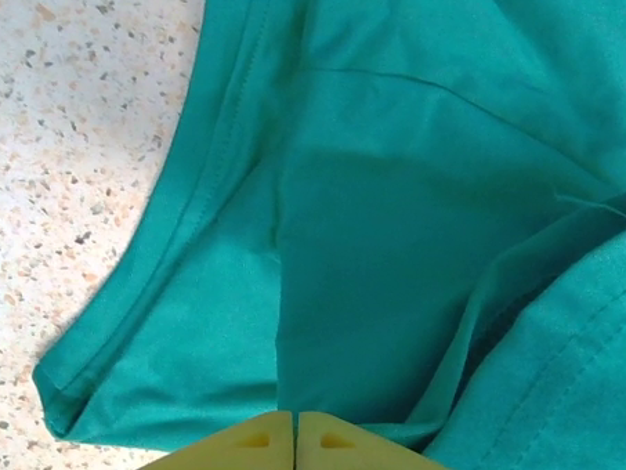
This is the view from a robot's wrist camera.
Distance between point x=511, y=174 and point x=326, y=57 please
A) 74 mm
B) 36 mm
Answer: A
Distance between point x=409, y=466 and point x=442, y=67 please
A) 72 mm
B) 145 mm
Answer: B
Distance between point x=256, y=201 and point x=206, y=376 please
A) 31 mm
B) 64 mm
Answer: B
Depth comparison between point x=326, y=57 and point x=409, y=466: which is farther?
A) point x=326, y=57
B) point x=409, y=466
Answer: A
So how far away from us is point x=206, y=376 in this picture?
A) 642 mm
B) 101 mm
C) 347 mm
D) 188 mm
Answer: D
